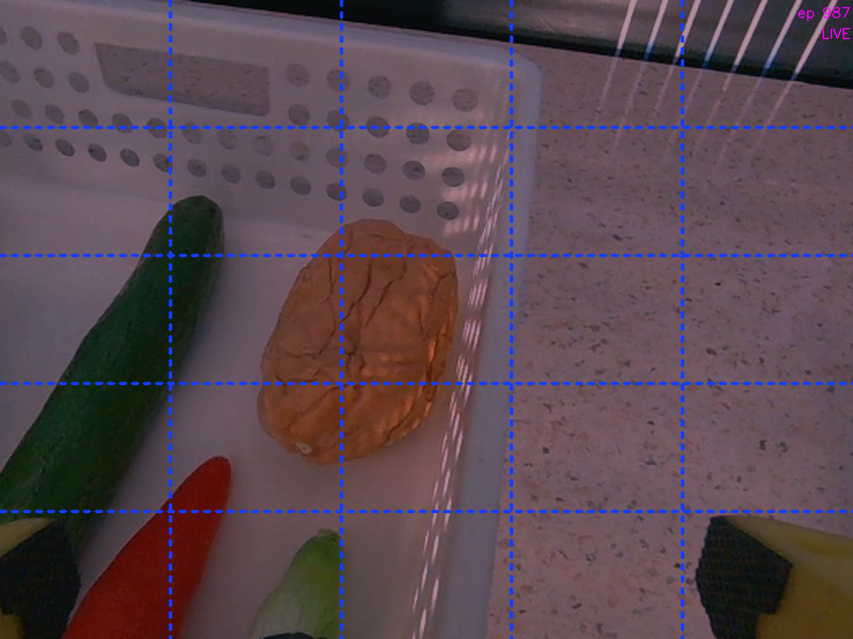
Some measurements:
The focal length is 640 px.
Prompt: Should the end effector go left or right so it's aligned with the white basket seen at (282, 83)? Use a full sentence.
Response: The side of the gripper that the white basket seen at (282, 83) is on is the left.

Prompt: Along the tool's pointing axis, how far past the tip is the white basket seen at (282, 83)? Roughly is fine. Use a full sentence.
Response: The along-axis distance from the fingertips to the white basket seen at (282, 83) works out to 17 cm.

